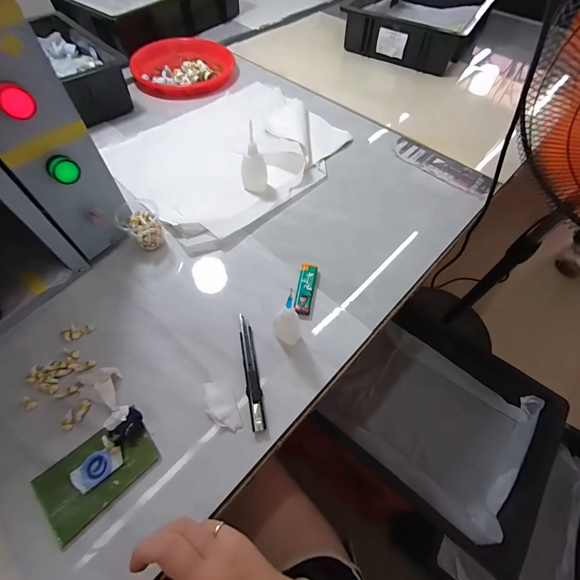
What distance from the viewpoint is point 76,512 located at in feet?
0.90

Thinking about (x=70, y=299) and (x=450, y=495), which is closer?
(x=70, y=299)

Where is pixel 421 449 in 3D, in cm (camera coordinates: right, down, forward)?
(24.1, 29.3, 55.1)

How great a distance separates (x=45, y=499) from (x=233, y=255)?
0.33 m

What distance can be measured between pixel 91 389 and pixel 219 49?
2.685 ft

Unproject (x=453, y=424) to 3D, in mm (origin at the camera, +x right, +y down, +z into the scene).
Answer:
(315, 258, 578)

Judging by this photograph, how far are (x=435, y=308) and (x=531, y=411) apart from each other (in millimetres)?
482

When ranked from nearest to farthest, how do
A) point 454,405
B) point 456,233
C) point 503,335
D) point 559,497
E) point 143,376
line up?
point 143,376 < point 456,233 < point 454,405 < point 559,497 < point 503,335

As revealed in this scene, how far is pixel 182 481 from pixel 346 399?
0.37m

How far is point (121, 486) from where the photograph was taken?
0.29m

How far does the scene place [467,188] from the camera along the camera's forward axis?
1.739 ft

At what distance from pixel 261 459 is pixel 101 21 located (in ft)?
3.26

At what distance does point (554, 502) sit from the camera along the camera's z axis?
687mm

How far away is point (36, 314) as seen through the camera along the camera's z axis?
0.38 m

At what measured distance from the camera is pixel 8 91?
0.26m

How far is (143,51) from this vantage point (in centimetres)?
69.6

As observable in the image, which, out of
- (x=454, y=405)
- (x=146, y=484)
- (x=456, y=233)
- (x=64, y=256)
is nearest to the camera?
(x=146, y=484)

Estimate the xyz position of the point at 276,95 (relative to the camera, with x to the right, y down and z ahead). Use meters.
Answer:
(-0.030, -0.434, 0.670)

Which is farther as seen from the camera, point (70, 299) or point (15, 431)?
point (70, 299)

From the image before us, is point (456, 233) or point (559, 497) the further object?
point (559, 497)

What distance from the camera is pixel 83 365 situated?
0.35 metres

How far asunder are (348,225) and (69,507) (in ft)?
1.57

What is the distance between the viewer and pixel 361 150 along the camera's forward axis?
0.58 m
